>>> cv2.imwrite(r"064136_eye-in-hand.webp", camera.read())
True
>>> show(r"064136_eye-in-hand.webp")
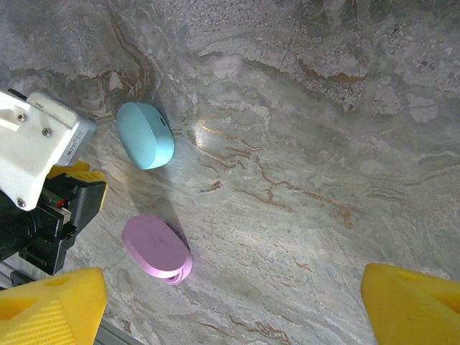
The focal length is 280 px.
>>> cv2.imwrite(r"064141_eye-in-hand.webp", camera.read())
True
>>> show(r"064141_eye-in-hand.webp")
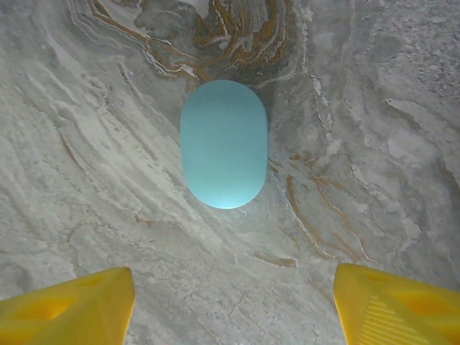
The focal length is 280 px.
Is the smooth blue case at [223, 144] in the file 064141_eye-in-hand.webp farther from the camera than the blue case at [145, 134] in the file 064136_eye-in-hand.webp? No
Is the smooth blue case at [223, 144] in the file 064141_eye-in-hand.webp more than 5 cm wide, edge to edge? No
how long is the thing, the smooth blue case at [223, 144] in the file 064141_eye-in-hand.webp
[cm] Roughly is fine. 6 cm
